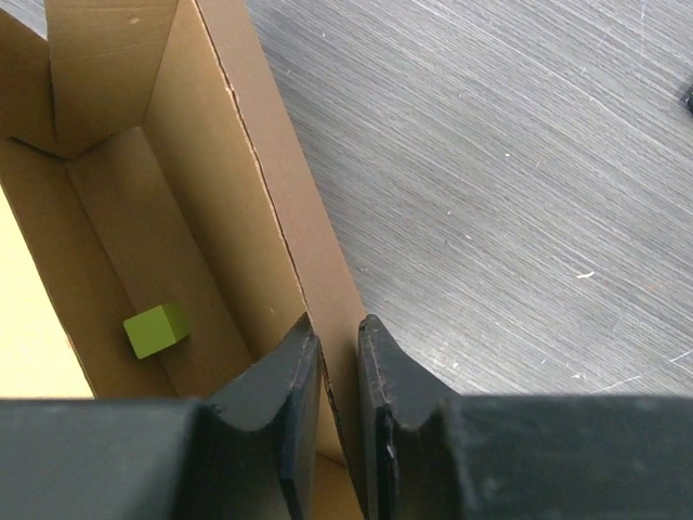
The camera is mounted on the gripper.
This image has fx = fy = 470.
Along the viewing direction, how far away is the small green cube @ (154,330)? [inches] 10.4in.
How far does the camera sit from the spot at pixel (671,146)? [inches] 13.0in.
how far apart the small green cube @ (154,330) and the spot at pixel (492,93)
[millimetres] 272mm.
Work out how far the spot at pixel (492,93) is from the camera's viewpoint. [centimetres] 33.0cm.
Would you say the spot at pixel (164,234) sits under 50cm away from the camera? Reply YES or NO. YES.
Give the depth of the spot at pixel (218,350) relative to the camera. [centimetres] 29.9cm.
